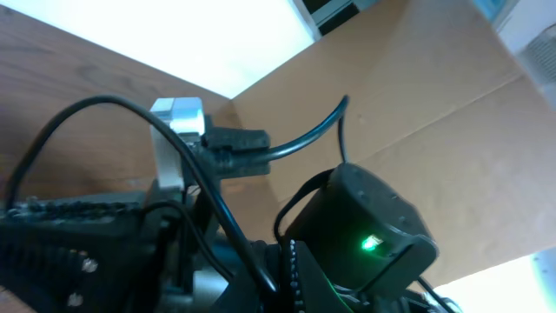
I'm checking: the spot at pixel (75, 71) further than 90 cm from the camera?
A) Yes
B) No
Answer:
B
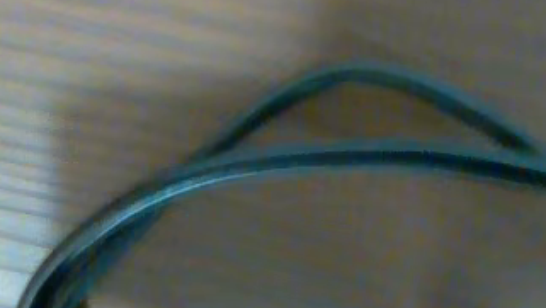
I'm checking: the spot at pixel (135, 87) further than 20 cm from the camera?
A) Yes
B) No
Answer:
B
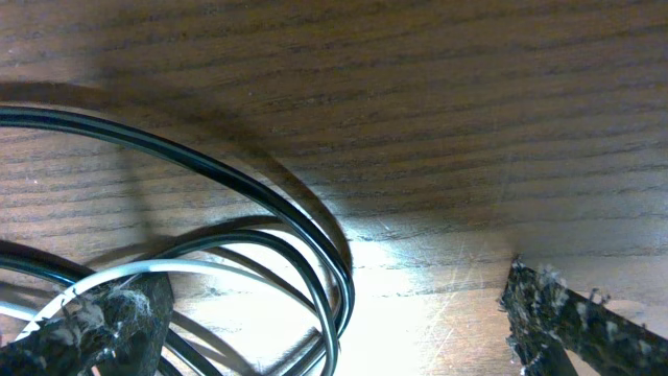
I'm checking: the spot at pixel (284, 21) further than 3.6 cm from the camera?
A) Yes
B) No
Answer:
A
